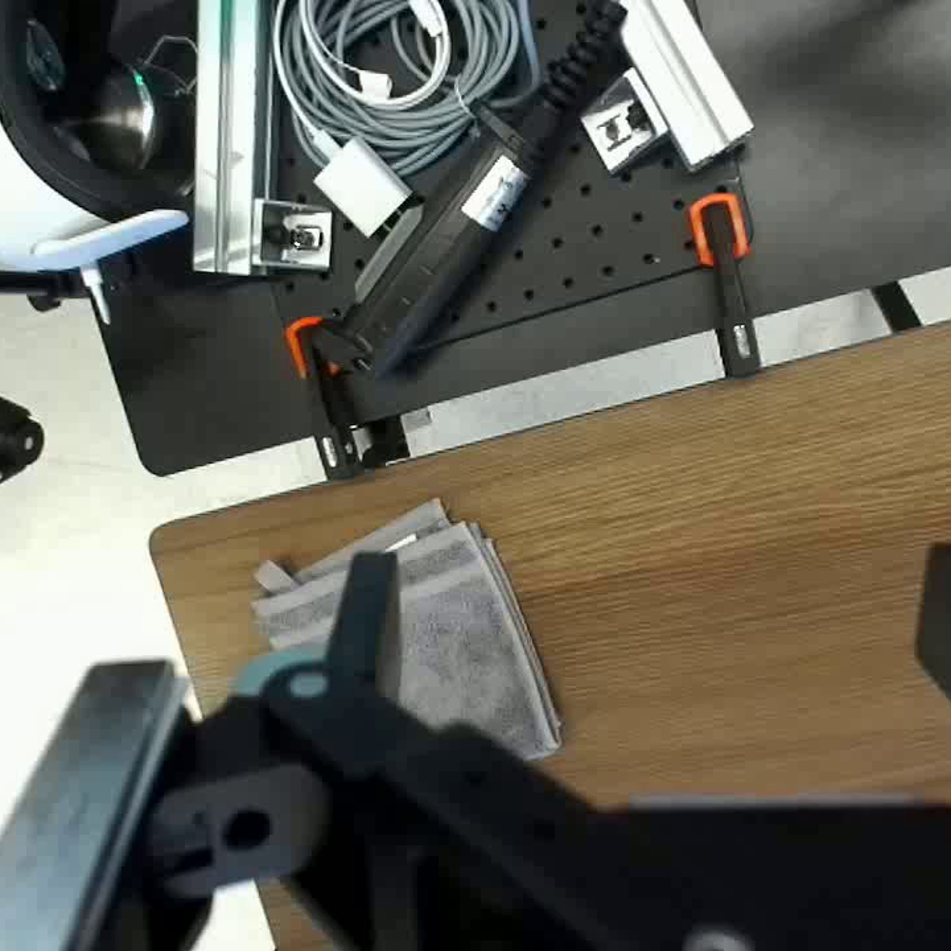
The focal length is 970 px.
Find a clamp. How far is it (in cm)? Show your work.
Pixel: (716, 229)
Edges: (711, 194), (753, 374)
Apparent size = sqrt((753 - 711)**2 + (374 - 194)**2) = 185 px
Real size ~ 11.3 cm
Depth = focal length * real size / apparent size = 970 * 11.3 / 185 = 59.2 cm
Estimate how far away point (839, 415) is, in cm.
60.8
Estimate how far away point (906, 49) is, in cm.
55.9
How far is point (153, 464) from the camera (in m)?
0.708
